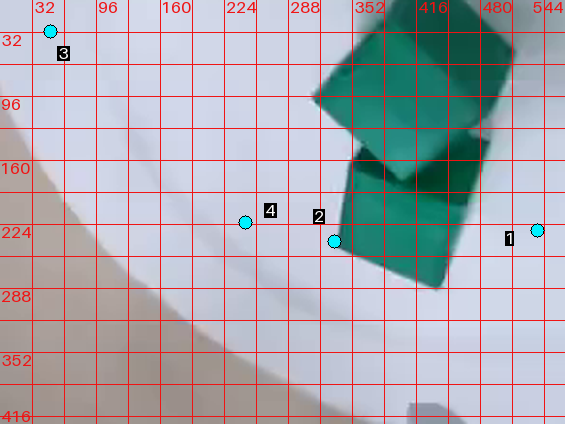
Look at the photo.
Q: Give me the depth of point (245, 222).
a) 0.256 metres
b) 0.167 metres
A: b
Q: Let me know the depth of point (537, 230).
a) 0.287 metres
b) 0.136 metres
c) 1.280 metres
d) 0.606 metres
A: b
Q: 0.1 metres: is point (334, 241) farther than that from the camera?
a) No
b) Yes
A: b
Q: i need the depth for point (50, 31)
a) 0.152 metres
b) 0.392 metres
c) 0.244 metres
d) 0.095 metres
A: a
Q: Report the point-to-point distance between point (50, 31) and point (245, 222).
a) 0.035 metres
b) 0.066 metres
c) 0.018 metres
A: b
